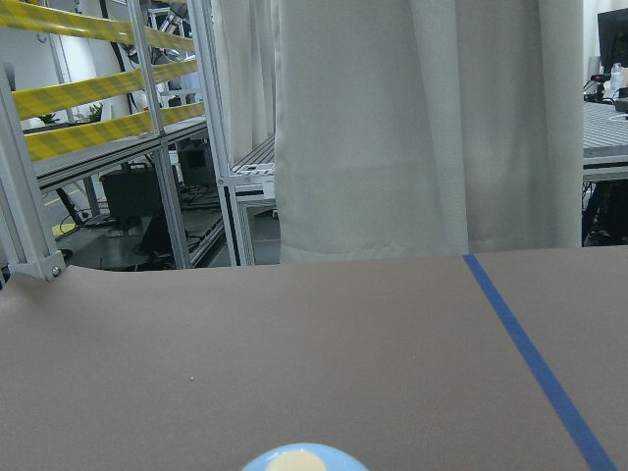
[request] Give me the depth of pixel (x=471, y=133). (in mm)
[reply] Approx. 926 mm
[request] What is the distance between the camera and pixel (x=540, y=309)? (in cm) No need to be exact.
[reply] Approx. 31 cm
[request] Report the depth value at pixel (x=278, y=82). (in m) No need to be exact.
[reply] Approx. 0.93 m
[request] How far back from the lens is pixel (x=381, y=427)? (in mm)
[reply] Approx. 221 mm
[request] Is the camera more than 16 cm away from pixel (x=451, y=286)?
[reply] Yes
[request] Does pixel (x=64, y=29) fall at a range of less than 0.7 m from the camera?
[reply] No
